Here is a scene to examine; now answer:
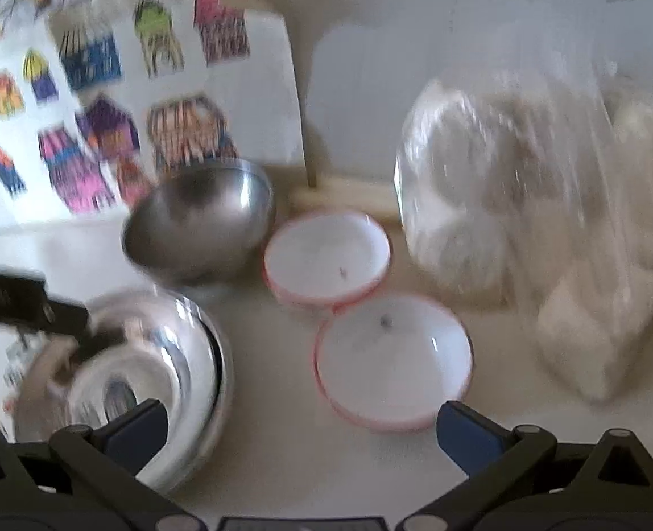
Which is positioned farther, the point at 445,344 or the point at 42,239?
the point at 42,239

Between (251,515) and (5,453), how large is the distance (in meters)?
0.181

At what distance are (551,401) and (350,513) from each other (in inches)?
5.53

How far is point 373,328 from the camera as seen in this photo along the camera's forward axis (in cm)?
26.4

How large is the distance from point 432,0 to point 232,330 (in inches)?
10.71

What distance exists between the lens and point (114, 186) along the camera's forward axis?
383 mm

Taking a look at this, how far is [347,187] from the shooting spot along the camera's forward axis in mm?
350

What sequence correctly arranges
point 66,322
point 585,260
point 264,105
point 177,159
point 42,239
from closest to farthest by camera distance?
point 66,322
point 585,260
point 264,105
point 177,159
point 42,239

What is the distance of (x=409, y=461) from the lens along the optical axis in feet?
0.714

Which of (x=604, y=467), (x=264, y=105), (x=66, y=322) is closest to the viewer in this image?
(x=604, y=467)

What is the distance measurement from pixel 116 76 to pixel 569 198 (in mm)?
334

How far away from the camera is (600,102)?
184 millimetres

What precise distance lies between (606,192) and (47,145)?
459 mm

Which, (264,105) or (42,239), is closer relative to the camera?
(264,105)

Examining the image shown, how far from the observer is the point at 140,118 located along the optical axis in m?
0.324

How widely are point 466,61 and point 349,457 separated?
0.899ft

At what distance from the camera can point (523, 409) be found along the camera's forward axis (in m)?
0.227

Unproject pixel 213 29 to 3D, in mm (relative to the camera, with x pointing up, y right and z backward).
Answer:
(174, -79, -264)

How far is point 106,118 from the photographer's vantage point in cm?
32.2

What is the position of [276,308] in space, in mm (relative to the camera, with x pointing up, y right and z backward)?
(-31, -36, -305)

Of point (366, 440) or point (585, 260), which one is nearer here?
point (585, 260)

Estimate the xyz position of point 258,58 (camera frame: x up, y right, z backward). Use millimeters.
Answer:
(154, -48, -282)

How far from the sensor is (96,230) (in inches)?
15.74
